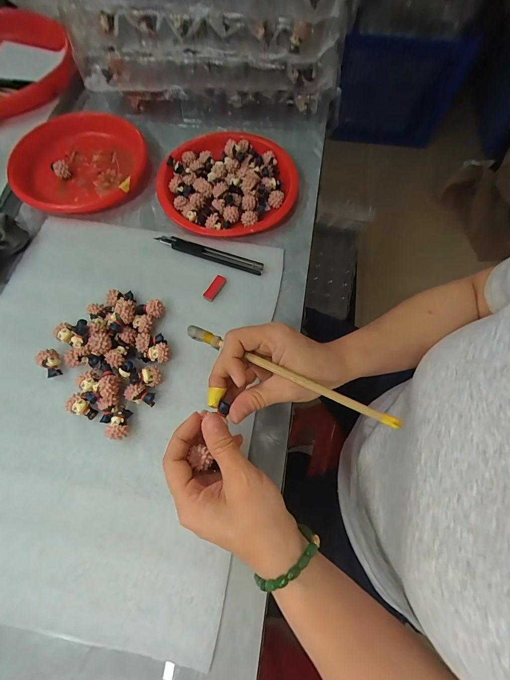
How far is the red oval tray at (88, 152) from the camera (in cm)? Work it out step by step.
Edge pixels: (7, 162), (148, 162)
Real size parallel to the image plane ≈ 19.1 cm
Apparent size = 148 - 7 = 141 px
Focal length ≈ 320 px
Depth = focal length × real size / apparent size = 320 × 19.1 / 141 = 43.3 cm
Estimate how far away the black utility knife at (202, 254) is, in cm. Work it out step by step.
Edge pixels: (155, 237), (263, 270)
Real size parallel to the image plane ≈ 13.7 cm
Apparent size = √((263 - 155)² + (270 - 237)²) = 113 px
Depth = focal length × real size / apparent size = 320 × 13.7 / 113 = 38.8 cm
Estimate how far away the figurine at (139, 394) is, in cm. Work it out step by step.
Edge pixels: (124, 390), (155, 397)
Real size parallel to the image plane ≈ 3.1 cm
Apparent size = √((155 - 124)² + (397 - 390)²) = 32 px
Depth = focal length × real size / apparent size = 320 × 3.1 / 32 = 31.0 cm
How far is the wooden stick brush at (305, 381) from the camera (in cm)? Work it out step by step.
Edge pixels: (187, 328), (400, 426)
Real size parallel to the image plane ≈ 18.6 cm
Apparent size = √((400 - 187)² + (426 - 328)²) = 234 px
Depth = focal length × real size / apparent size = 320 × 18.6 / 234 = 25.4 cm
